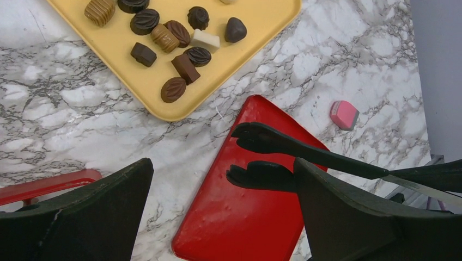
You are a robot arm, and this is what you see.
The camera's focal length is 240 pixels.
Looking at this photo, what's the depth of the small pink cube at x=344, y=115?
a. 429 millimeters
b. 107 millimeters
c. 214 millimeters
a.
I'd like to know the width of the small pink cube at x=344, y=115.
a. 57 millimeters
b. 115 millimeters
a.
